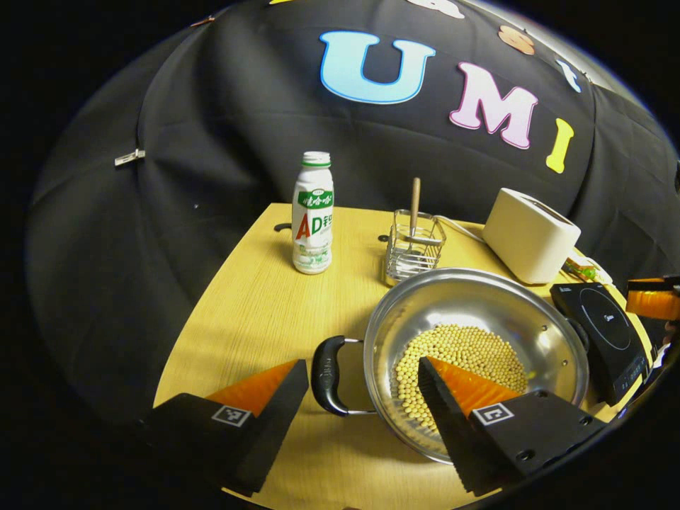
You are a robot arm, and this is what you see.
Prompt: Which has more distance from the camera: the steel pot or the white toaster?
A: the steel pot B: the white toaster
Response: B

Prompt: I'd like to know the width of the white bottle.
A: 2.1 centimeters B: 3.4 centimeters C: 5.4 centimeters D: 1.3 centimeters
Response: C

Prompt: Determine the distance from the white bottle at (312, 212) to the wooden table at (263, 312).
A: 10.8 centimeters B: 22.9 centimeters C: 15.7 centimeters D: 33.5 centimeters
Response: C

